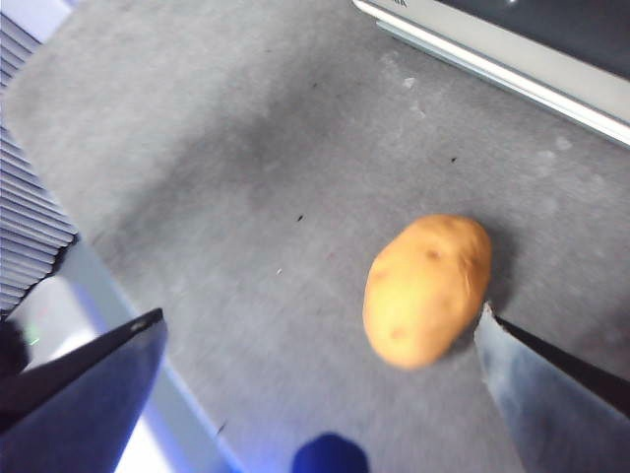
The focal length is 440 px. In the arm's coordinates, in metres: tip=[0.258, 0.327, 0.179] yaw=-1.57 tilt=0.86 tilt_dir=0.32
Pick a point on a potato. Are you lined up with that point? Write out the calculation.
Potato: at (429, 276)
Spot straight below the gripper: (412, 383)
Gap right in the image ≈ 0.023 m
Gap up in the image ≈ 0.048 m
Image right, in the arm's axes = (cos(yaw), sin(yaw)) = (cos(-1.57), sin(-1.57)) = (0.001, -1.000)
Image up, in the arm's axes = (-sin(yaw), cos(yaw)) = (1.000, 0.001)
Move = gap right × image right + gap up × image up = 0.023 × (0.001, -1.000) + 0.048 × (1.000, 0.001) = (0.048, -0.023) m
Target = tip + move = (0.258, 0.327) + (0.048, -0.023) = (0.306, 0.304) m
Length of the move = √(0.048² + (-0.023)²) = 0.053 m
Lined up (within 0.02 m)? 0.053 ≥ 0.02, so no
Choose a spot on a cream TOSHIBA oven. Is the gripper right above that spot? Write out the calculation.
Cream TOSHIBA oven: at (558, 53)
Spot straight below the gripper: (412, 383)
Gap right in the image ≈ 0.104 m
Gap up in the image ≈ 0.160 m
Image right, in the arm's axes = (cos(yaw), sin(yaw)) = (cos(-1.57), sin(-1.57)) = (0.001, -1.000)
Image up, in the arm's axes = (-sin(yaw), cos(yaw)) = (1.000, 0.001)
Move = gap right × image right + gap up × image up = 0.104 × (0.001, -1.000) + 0.160 × (1.000, 0.001) = (0.160, -0.104) m
Target = tip + move = (0.258, 0.327) + (0.160, -0.104) = (0.418, 0.223) m
Length of the move = √(0.160² + (-0.104)²) = 0.191 m
Lined up (within 0.02 m)? 0.191 ≥ 0.02, so no
